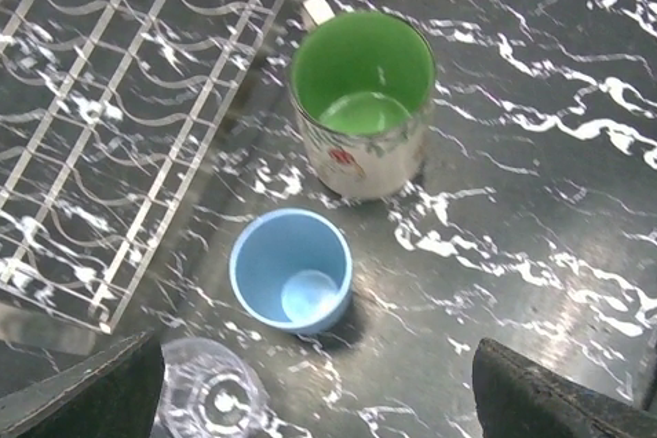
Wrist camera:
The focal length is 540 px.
Tell me how much farther the gripper must advance to line up with the mug at (x=362, y=70). (Unit: cm)
33.6cm
Sideways adjustment for the mug at (x=362, y=70)? (Unit: cm)
Right: 3.4cm
What is the current distance between the fingertips and the blue cup at (x=292, y=258)? (Unit: cm)
27.7cm
